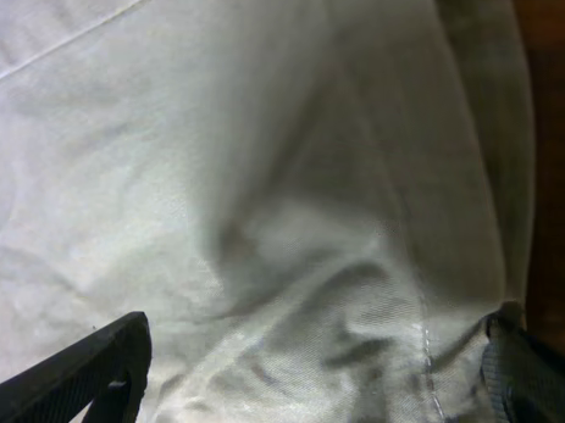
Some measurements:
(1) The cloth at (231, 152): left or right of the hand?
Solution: Left
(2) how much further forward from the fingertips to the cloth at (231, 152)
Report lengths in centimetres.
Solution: Approx. 3.1 centimetres
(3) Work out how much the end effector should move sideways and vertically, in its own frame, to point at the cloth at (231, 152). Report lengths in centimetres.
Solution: 2.4 centimetres left, 3.8 centimetres up
